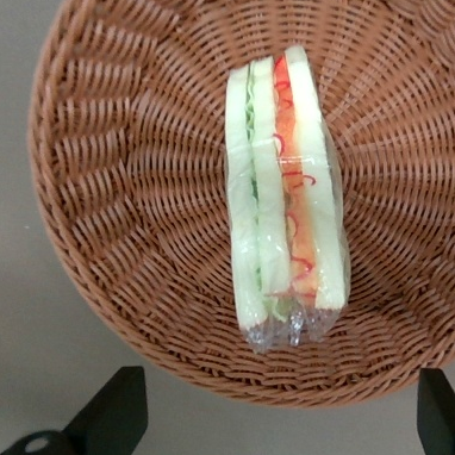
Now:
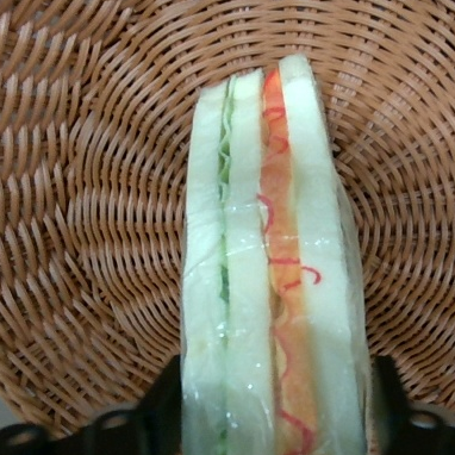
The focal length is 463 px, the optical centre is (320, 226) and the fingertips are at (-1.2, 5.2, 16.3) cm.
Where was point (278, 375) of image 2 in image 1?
[290, 236]
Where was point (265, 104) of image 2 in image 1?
[275, 79]
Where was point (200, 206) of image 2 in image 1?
[236, 143]
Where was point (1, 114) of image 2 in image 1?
[90, 90]
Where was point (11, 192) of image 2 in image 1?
[92, 146]
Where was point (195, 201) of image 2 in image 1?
[233, 140]
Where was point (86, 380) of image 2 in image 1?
[141, 289]
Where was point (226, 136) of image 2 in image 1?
[250, 100]
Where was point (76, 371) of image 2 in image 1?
[135, 281]
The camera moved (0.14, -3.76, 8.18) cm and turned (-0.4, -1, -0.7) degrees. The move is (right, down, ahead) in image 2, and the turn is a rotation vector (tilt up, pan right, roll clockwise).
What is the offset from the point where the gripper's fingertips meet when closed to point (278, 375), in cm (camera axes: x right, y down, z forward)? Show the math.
Match in image 1: (290, 236)
Lens distortion: small
Without the rotation = (290, 236) rotated by (0.4, 1, 0.7) degrees = (298, 232)
Shift in y = 232 - 375 = -143 px
Pixels from centre = 232 - 226 = 6 px
Depth = (focal length × move down - pixels from centre × move ahead) / shift = (463 × (-3.76) - 6 × 8.18) / (-143) = (-1740.88 - 49.08) / (-143) = -1789.96 / (-143) = 12.5 cm
Right of the camera = (x - centre x) × depth / focal length = (278 - 320) × 12.5 / 463 = -1.1 cm
Down from the camera = (y - centre y) × depth / focal length = (375 - 226) × 12.5 / 463 = 4.0 cm
Offset = (right, down, depth) - fingertips = (-1.1, 4.0, 12.5) - (-1.2, 5.2, 16.3) = (0.1, -1.2, -3.8) cm
If I closed now, would that point be between the fingertips? no
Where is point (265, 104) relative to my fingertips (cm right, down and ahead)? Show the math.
Match in image 1: (275, 79)
Lens distortion: small
Without the rotation = (275, 79) rotated by (0.4, 1, 0.7) degrees = (285, 75)
Shift in y = 75 - 104 = -29 px
Pixels from centre = 75 - 226 = -151 px
Depth = (focal length × move down - pixels from centre × move ahead) / shift = (463 × (-3.76) - (-151) × 8.18) / (-29) = (-1740.88 - (-1235.18)) / (-29) = -505.7 / (-29) = 17.4 cm
Right of the camera = (x - centre x) × depth / focal length = (265 - 320) × 17.4 / 463 = -2.1 cm
Down from the camera = (y - centre y) × depth / focal length = (104 - 226) × 17.4 / 463 = -4.6 cm
Offset = (right, down, depth) - fingertips = (-2.1, -4.6, 17.4) - (-1.2, 5.2, 16.3) = (-0.9, -9.8, 1.1) cm
If I closed now, would that point be between the fingertips? no
